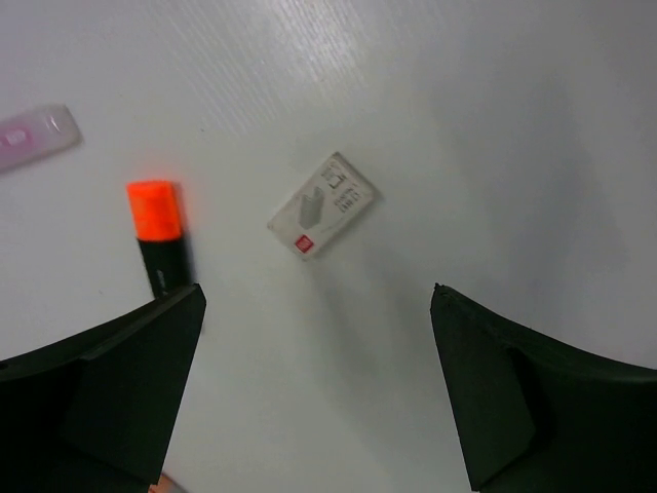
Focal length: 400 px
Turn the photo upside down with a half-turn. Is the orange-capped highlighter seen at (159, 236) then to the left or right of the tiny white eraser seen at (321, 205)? Right
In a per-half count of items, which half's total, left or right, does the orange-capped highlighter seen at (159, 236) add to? Left
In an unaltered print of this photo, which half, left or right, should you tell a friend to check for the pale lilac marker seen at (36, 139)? Left
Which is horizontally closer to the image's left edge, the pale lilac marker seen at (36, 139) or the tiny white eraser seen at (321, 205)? The pale lilac marker
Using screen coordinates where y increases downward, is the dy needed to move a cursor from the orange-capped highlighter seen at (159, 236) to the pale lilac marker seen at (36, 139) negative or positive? Negative
